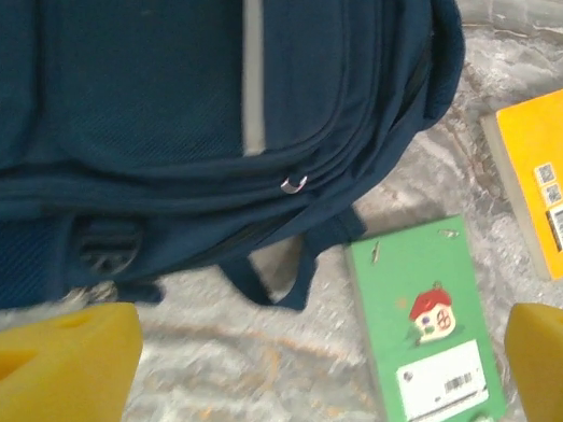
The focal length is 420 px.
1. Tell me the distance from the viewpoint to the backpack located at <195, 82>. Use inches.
about 8.8 inches
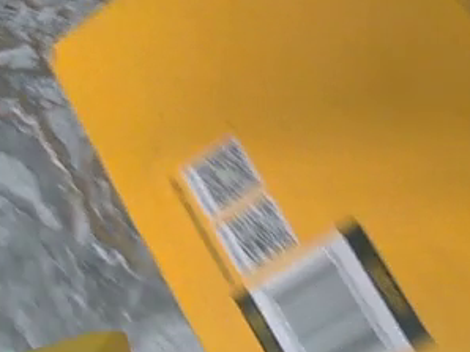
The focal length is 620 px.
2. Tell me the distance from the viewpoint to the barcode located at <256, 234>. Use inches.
about 6.3 inches
